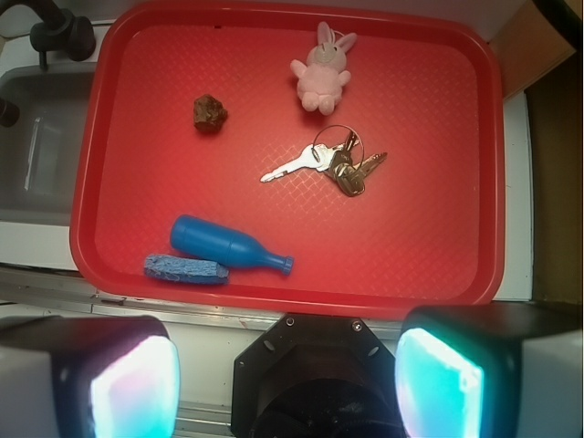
### Check whether the distance from the camera to the bunny is below 50 cm. Return a boolean.
True

### Estimate depth: the rock. (in centimetres)
27.5 cm.

### Give me the depth of pixel (387, 312). (in centimetres)
27.2 cm.

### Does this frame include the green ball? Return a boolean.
False

### Where along the depth axis is pixel (579, 219), counting from the camera in centimetres?
24.1 cm.

### Give the pixel coordinates of a bottle.
(228, 245)

